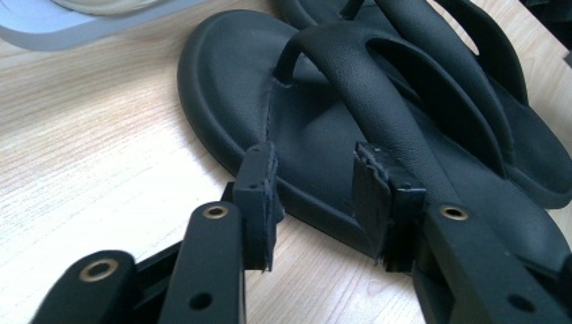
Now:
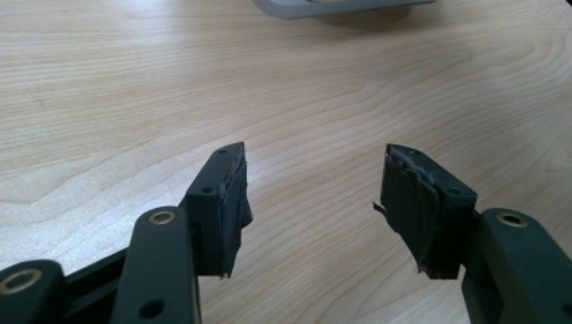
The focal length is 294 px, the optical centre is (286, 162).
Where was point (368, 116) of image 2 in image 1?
[215, 177]
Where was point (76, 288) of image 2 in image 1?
on the gripper
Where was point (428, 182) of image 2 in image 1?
on the gripper
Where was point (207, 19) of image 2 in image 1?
out of view
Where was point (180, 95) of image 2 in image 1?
out of view
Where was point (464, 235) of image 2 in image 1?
on the gripper
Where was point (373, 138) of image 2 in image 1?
hidden
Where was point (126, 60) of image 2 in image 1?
out of view
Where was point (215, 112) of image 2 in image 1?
out of view
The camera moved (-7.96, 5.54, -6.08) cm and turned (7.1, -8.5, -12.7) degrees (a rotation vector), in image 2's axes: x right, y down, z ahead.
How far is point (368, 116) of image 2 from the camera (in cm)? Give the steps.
Same point in image 1: (215, 177)
Lens distortion: small
Corrected for the turn = (215, 177) rotated by (-7.1, 8.5, 12.7) degrees = (254, 202)
Disparity in x = 254 - 368 = -114 px
Pixels from centre = 254 - 286 = -32 px
Depth = (focal length * move right - pixels from centre * move ahead) / disparity = (294 * (-7.96) - (-32) * (-6.08)) / (-114) = (-2340.24 - 194.56) / (-114) = -2534.8 / (-114) = 22.2 cm
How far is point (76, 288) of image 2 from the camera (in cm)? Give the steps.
Same point in image 1: it moves with the camera, so can't triangulate
Depth ≈ 6.0 cm
